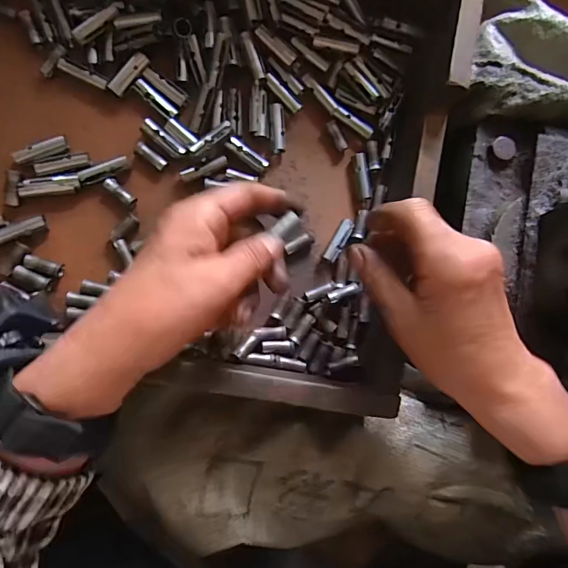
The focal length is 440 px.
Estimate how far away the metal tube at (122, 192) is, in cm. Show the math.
Endpoints: (105, 179), (134, 206)
Actual span ≈ 2.9 cm
Span in pixels = √((134 − 105)² + (206 − 179)²) = 40 px
Depth = focal length × actual span ÷ span in pixels = 440 × 2.9 ÷ 40 = 31.9 cm
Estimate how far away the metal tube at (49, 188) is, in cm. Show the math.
Endpoints: (18, 191), (80, 186)
Actual span ≈ 4.4 cm
Span in pixels = √((80 − 18)² + (191 − 186)²) = 62 px
Depth = focal length × actual span ÷ span in pixels = 440 × 4.4 ÷ 62 = 31.2 cm
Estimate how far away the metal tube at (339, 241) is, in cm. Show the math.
Endpoints: (350, 219), (326, 262)
Actual span ≈ 3.9 cm
Span in pixels = √((350 − 326)² + (262 − 219)²) = 49 px
Depth = focal length × actual span ÷ span in pixels = 440 × 3.9 ÷ 49 = 35.0 cm
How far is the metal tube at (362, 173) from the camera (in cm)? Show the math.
Endpoints: (358, 153), (367, 200)
Actual span ≈ 4.0 cm
Span in pixels = √((367 − 358)² + (200 − 153)²) = 48 px
Depth = focal length × actual span ÷ span in pixels = 440 × 4.0 ÷ 48 = 36.7 cm
